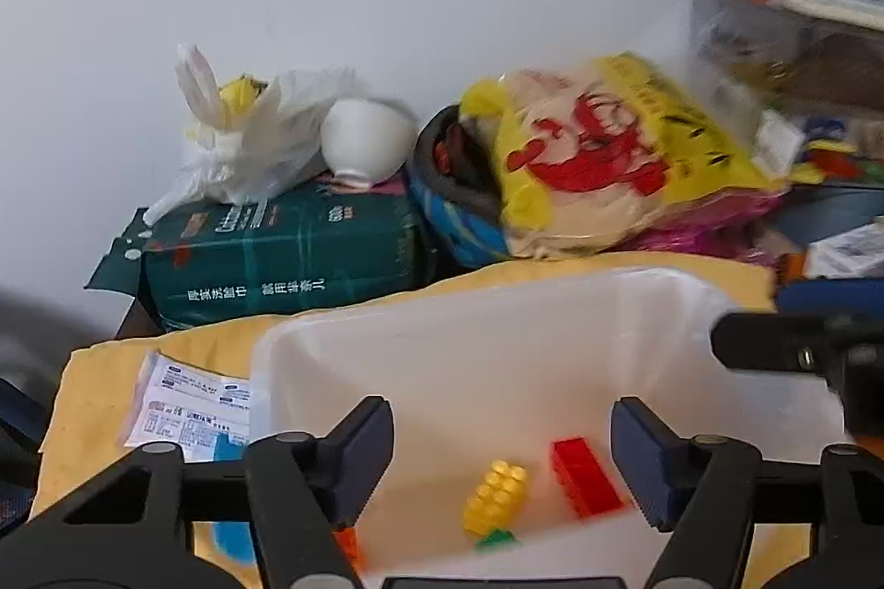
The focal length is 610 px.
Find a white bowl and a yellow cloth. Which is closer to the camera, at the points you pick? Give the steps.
White bowl: pixel (367, 140), depth ≈ 57.3 cm
Yellow cloth: pixel (93, 387), depth ≈ 39.9 cm
Comparison: 39.9 < 57.3
Closer: yellow cloth
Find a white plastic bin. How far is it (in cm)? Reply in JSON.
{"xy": [469, 338], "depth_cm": 35.8}
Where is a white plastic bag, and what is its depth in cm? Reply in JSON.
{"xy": [249, 132], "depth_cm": 50.7}
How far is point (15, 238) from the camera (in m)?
0.630
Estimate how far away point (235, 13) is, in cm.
57.6
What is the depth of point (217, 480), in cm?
8.9
